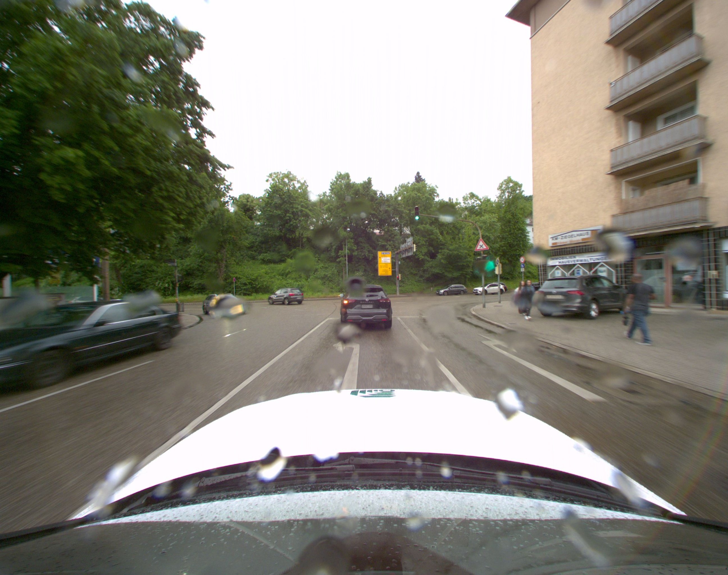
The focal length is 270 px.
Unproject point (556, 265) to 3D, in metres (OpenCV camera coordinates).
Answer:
(10.78, -1.14, 15.70)

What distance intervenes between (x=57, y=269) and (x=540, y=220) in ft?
75.0

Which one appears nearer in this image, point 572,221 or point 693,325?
point 693,325

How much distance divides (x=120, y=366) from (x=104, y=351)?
46cm

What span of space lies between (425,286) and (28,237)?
43911mm

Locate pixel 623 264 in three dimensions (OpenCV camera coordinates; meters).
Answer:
(11.43, -0.97, 12.25)

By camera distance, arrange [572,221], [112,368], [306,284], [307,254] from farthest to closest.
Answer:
1. [307,254]
2. [306,284]
3. [572,221]
4. [112,368]

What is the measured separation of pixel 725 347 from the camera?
5600 mm

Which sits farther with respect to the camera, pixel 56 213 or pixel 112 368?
pixel 56 213

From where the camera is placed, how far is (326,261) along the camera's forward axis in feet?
155

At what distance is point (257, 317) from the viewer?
15.8 m

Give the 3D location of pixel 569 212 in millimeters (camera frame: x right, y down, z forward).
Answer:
(10519, -3807, 14286)

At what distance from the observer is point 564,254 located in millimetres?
14716

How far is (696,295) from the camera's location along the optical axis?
11.0 metres

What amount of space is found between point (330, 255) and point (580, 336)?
50023mm

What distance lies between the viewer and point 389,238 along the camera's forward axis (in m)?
44.1

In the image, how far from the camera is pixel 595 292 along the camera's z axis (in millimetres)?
9919

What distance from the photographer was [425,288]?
1861 inches

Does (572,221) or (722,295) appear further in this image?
(572,221)

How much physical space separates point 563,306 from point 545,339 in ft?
11.8

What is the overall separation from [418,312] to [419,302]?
9.33 metres

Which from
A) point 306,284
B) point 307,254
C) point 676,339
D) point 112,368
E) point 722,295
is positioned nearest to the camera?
point 112,368

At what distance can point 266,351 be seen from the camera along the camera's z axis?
6693 mm
